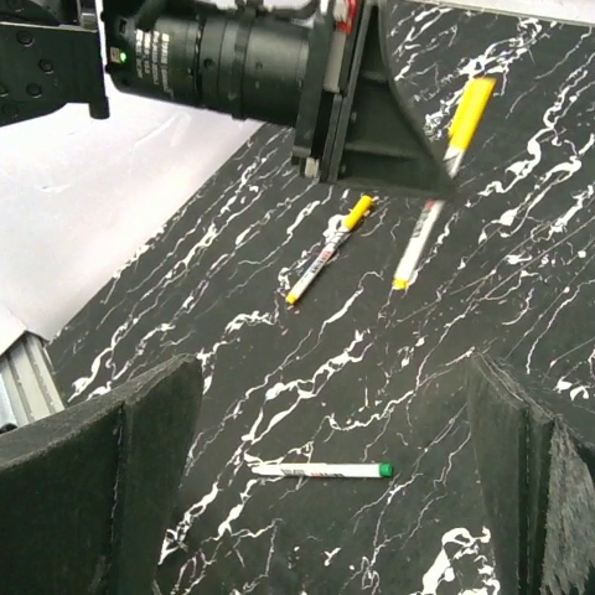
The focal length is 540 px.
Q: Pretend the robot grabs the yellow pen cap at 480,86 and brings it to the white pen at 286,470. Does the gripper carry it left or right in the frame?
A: left
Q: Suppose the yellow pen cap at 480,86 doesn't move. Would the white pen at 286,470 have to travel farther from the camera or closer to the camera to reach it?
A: closer
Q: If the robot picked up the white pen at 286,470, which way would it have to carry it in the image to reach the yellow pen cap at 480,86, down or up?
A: up
